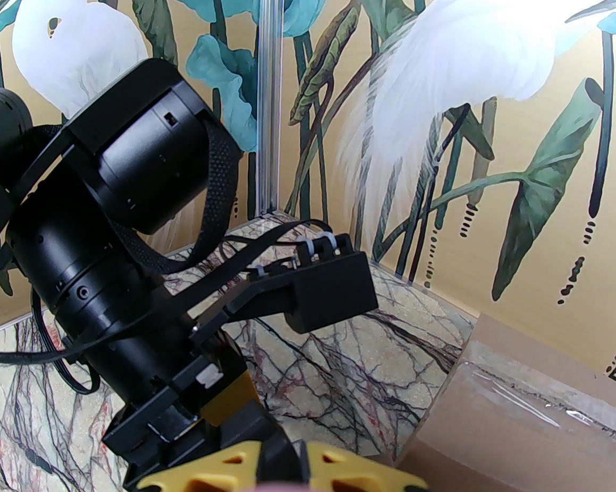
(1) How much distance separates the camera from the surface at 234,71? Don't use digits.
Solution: Sixty-two centimetres
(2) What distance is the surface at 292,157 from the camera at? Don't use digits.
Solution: Seventy-two centimetres
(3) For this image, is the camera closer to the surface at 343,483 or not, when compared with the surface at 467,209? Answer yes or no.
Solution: Yes
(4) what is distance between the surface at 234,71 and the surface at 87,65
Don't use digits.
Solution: Twenty-nine centimetres
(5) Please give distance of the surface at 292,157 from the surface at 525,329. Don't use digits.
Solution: Fifty-five centimetres
